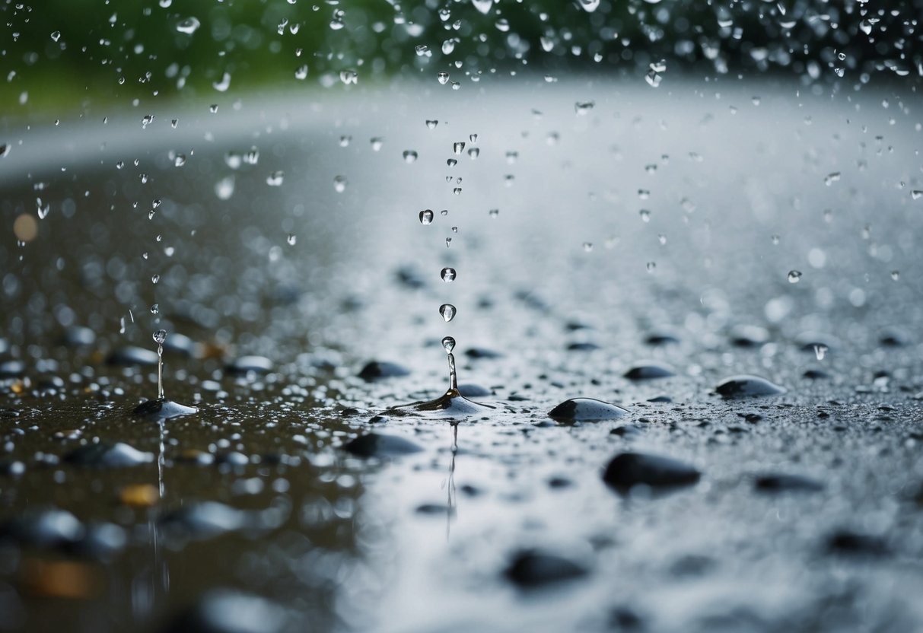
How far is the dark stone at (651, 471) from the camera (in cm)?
37.1
